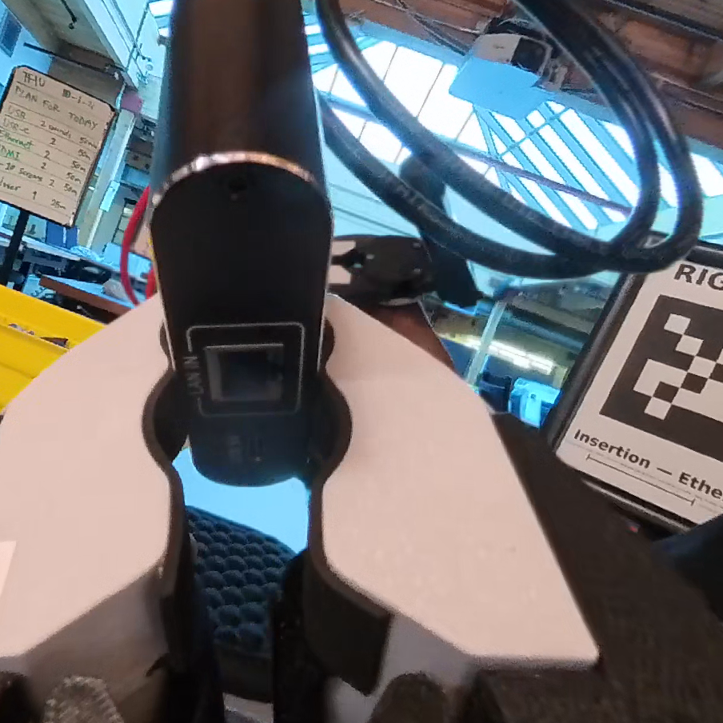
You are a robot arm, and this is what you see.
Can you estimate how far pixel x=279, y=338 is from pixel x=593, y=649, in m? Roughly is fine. 0.05 metres
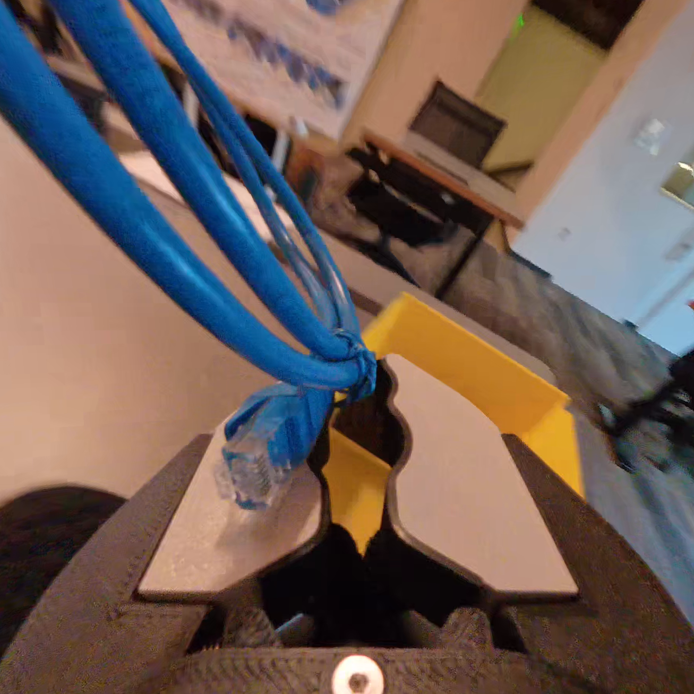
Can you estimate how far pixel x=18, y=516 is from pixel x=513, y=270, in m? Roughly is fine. 4.56 metres
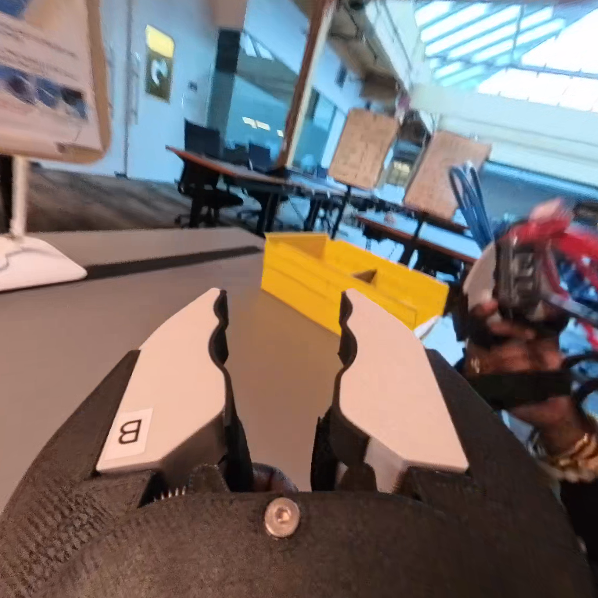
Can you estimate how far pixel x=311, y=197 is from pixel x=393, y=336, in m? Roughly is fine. 3.84 metres
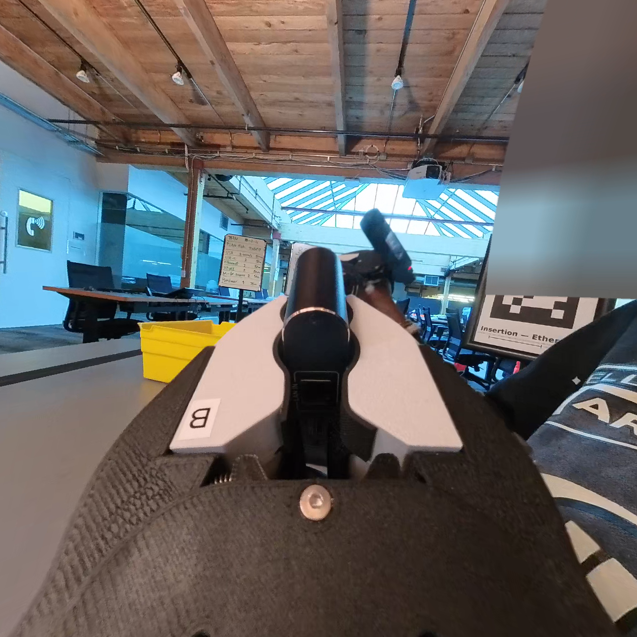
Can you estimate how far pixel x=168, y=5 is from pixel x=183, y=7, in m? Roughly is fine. 0.51 metres
